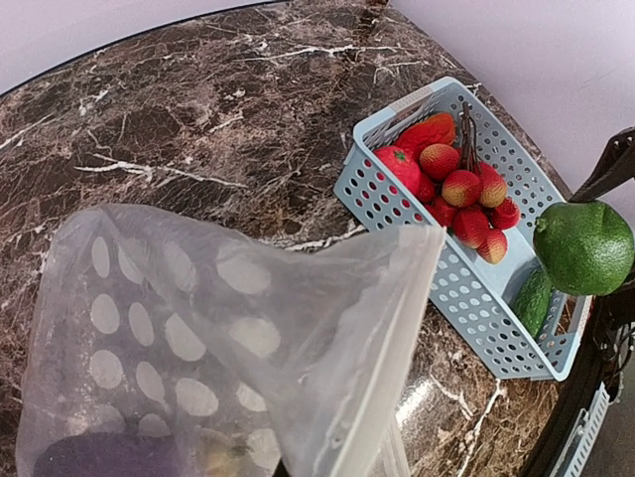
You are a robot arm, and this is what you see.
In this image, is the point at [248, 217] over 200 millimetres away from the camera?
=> Yes
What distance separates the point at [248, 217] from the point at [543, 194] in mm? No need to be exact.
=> Roughly 344 millimetres
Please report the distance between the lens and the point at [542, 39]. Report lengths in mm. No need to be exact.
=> Roughly 456 millimetres
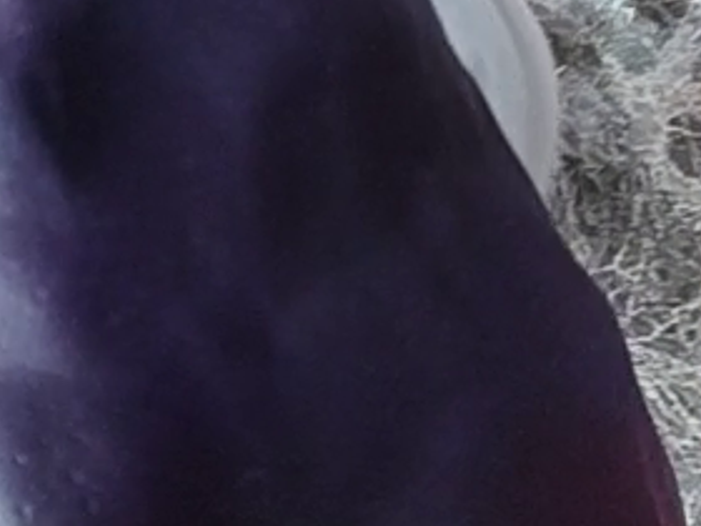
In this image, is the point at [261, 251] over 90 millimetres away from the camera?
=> No
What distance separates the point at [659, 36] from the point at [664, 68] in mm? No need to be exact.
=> Roughly 11 millimetres
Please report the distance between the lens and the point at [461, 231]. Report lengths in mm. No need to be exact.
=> Roughly 61 millimetres
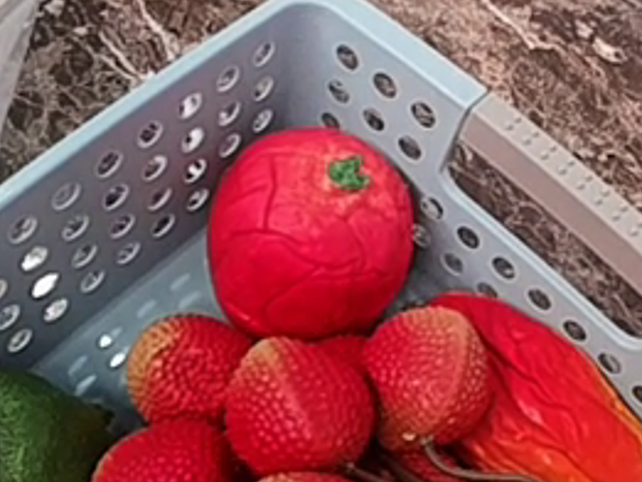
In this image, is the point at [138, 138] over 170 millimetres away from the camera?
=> Yes
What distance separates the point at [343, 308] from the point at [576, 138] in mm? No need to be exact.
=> Roughly 155 millimetres
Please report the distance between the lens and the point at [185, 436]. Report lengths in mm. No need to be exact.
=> Roughly 201 millimetres
